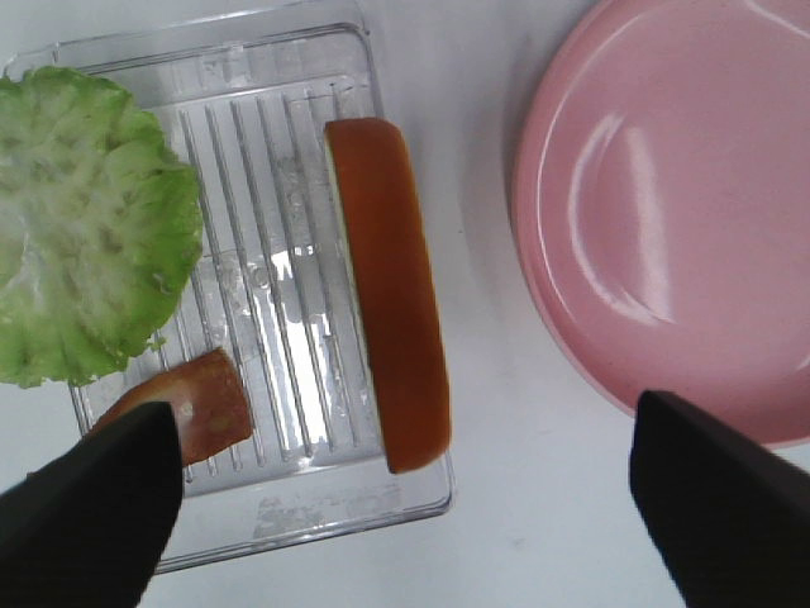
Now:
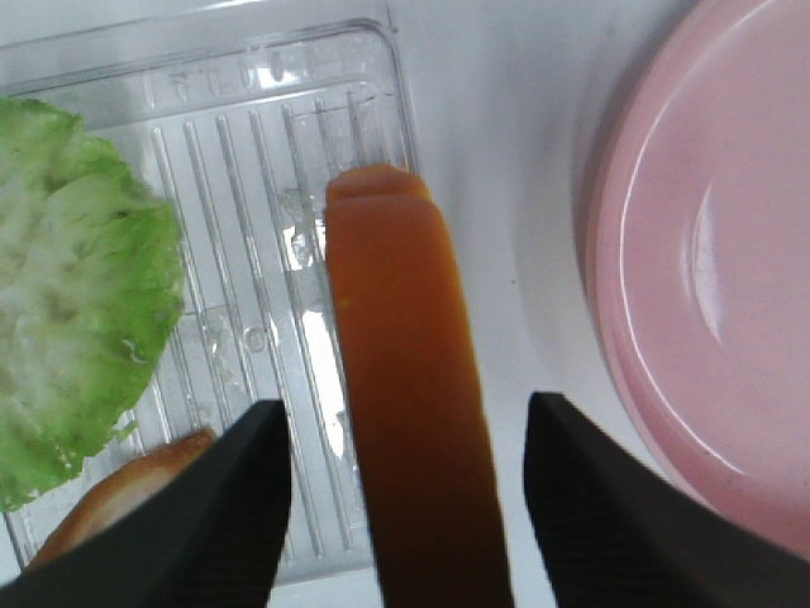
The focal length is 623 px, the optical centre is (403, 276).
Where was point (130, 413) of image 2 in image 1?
[160, 332]
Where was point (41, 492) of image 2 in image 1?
[98, 376]
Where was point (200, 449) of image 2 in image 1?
[215, 363]
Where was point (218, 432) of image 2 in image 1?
[228, 352]
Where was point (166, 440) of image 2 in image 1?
[186, 358]
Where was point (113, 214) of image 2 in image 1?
[152, 172]
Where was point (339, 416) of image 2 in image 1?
[325, 337]
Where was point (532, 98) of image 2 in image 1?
[472, 89]
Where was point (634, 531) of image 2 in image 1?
on the gripper
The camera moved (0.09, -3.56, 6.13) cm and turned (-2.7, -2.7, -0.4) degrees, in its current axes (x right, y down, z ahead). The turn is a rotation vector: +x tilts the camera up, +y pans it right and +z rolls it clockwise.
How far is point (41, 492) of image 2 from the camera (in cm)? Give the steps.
Same point in image 1: (98, 376)
Lens distortion: small
Corrected for the turn = (98, 376) rotated by (2.7, 2.7, 0.4) degrees = (135, 342)
Shift in y = 342 - 492 = -150 px
Pixels from centre = 342 - 276 = 66 px
Depth = (focal length * move down - pixels from centre * move ahead) / shift = (623 * (-3.56) - 66 * 6.13) / (-150) = (-2217.88 - 404.58) / (-150) = -2622.46 / (-150) = 17.5 cm
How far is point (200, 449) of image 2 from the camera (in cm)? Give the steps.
Same point in image 1: (215, 363)
Lens distortion: small
Corrected for the turn = (215, 363) rotated by (2.7, 2.7, 0.4) degrees = (247, 331)
Shift in y = 331 - 449 = -118 px
Pixels from centre = 331 - 276 = 55 px
Depth = (focal length * move down - pixels from centre * move ahead) / shift = (623 * (-3.56) - 55 * 6.13) / (-118) = (-2217.88 - 337.15) / (-118) = -2555.03 / (-118) = 21.7 cm
